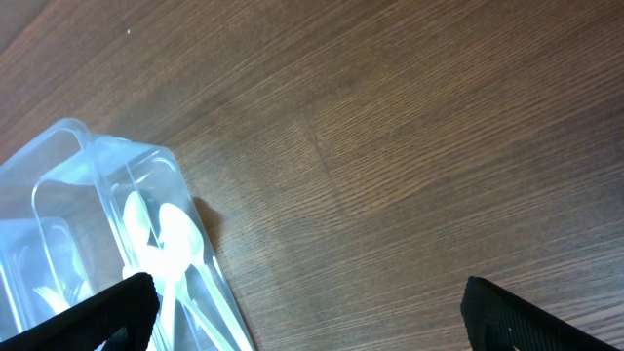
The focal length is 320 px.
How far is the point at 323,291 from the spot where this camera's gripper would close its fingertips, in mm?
184

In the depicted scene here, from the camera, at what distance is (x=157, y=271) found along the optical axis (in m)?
0.305

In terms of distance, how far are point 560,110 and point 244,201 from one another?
0.253m

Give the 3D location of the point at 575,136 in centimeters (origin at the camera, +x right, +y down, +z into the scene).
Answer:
(18.0, -2.5, 21.1)

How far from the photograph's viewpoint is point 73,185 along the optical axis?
0.321 meters

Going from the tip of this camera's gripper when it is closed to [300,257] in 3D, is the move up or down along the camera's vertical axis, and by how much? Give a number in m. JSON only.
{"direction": "down", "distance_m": 0.037}

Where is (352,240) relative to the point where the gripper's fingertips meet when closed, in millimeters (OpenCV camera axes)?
(36, 19, 164)

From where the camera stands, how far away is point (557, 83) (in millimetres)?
214

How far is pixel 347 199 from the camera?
0.261m

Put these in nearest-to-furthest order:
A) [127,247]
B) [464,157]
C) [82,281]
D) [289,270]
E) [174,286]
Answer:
1. [464,157]
2. [289,270]
3. [174,286]
4. [127,247]
5. [82,281]

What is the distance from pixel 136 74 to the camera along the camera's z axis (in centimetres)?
33.3

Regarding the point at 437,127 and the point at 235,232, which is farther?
the point at 235,232

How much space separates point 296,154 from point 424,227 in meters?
0.119

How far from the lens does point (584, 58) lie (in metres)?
0.210

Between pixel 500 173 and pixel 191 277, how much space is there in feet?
0.907

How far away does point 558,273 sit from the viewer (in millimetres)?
214

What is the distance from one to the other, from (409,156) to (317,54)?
0.116m

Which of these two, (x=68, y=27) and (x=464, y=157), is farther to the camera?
(x=68, y=27)

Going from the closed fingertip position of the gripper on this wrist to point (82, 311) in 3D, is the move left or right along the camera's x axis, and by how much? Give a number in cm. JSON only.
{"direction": "left", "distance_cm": 4.9}

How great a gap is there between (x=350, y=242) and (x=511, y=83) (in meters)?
0.167

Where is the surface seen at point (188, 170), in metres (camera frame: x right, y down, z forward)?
(-0.119, -0.004, 0.311)

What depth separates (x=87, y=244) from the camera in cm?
35.4

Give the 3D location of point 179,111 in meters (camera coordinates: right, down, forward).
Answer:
(-0.129, -0.063, 0.315)

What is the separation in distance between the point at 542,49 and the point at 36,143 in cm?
37.5

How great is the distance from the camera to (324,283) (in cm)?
26.7

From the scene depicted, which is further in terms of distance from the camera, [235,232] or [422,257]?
[235,232]

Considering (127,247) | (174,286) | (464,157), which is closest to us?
(464,157)
